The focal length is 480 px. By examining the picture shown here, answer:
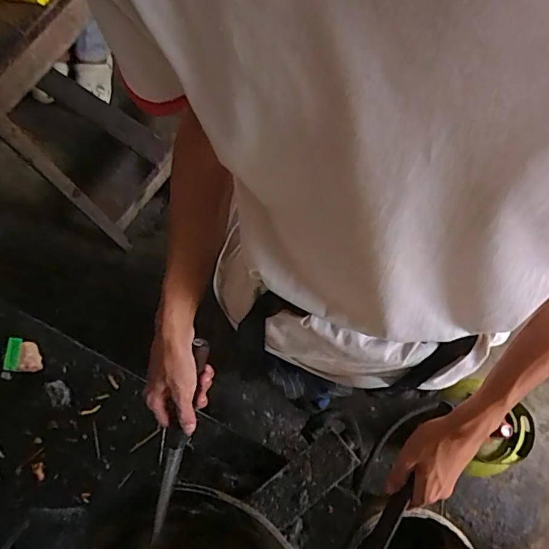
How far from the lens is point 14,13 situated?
2.961 ft

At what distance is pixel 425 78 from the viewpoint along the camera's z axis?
0.750ft

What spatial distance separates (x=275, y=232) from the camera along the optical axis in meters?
0.421

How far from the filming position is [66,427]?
96.6cm

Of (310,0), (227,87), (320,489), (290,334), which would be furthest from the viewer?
(320,489)

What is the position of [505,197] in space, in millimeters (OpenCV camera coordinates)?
(130, -42, 268)

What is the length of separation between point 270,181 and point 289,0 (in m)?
0.140

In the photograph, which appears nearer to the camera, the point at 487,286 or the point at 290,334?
the point at 487,286

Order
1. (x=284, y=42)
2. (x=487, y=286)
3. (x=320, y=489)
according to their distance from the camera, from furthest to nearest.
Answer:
(x=320, y=489), (x=487, y=286), (x=284, y=42)

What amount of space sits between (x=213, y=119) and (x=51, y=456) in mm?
875

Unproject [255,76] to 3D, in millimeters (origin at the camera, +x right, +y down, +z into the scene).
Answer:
(-9, -101, 267)

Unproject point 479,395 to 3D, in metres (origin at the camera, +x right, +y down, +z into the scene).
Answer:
(0.214, 0.128, 0.478)

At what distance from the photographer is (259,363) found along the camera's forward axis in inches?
58.65

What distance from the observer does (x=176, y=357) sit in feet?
1.851

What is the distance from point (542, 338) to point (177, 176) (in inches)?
15.79

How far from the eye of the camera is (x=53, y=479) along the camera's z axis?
0.932m

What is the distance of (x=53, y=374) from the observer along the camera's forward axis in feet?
3.296

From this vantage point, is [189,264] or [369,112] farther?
[189,264]

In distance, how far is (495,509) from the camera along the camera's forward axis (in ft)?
4.372

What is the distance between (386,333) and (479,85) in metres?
0.223

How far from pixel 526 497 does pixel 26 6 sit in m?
1.666

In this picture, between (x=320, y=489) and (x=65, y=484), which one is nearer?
(x=320, y=489)

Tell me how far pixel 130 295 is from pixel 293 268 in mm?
1285
